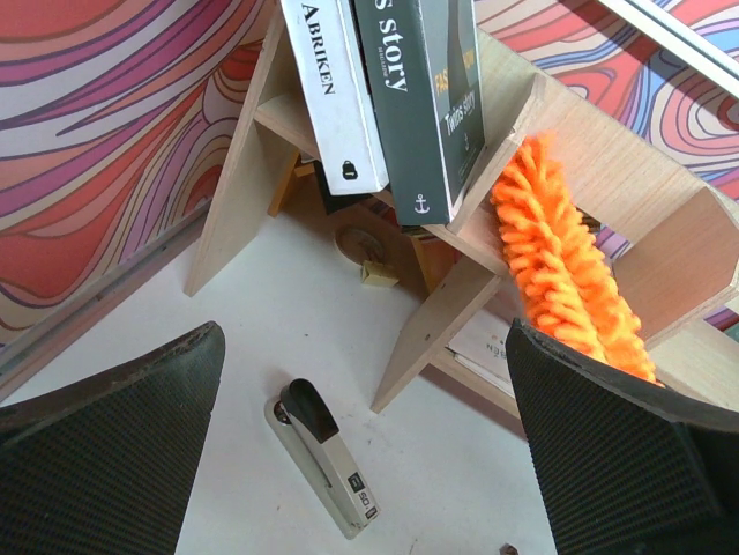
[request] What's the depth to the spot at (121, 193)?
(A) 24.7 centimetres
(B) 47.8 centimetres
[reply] (B)
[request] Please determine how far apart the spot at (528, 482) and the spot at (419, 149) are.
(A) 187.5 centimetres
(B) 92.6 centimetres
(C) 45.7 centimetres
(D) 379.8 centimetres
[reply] (C)
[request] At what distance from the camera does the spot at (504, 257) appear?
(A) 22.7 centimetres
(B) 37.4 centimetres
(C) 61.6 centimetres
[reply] (B)
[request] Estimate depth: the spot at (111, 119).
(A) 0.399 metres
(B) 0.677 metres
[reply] (A)
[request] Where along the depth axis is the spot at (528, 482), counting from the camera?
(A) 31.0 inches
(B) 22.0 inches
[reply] (B)
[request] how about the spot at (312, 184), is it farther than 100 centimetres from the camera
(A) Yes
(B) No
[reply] (B)
